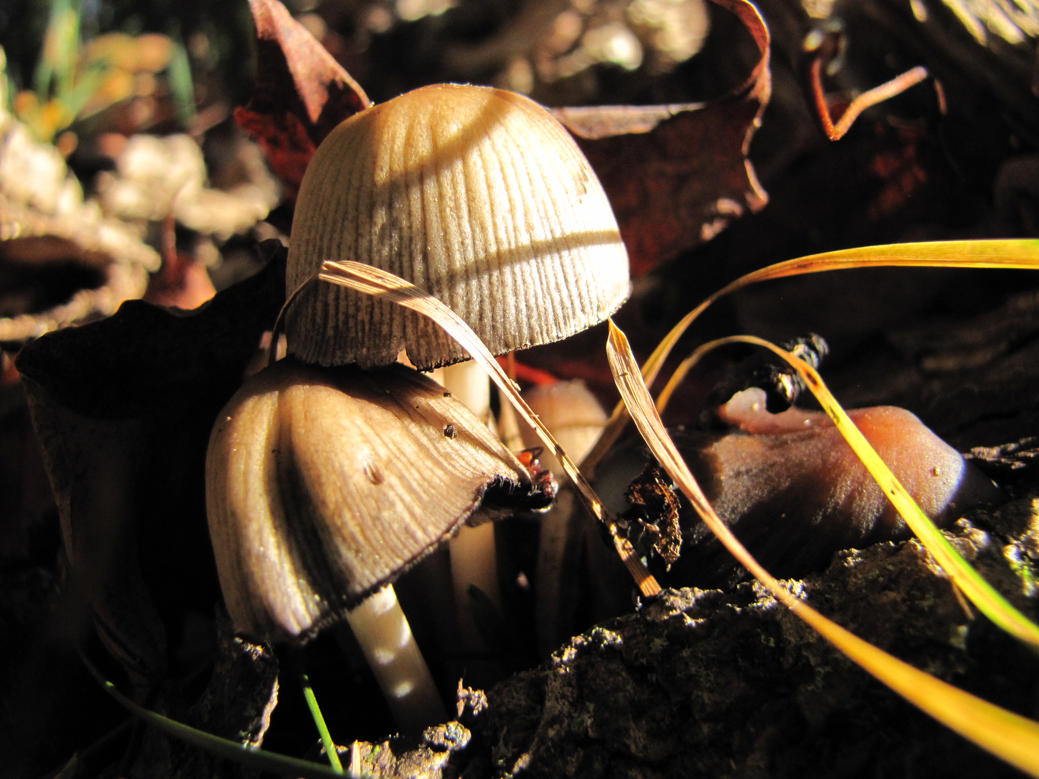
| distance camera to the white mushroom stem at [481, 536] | 69 mm |
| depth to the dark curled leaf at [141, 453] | 70 mm |
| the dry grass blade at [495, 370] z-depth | 58 mm |
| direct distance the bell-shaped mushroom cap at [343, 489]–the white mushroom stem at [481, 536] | 21 mm |
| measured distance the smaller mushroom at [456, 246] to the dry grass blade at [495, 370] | 9 mm |
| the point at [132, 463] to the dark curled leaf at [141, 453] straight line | 1 mm |
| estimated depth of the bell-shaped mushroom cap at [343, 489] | 51 mm |
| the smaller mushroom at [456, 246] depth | 56 mm |
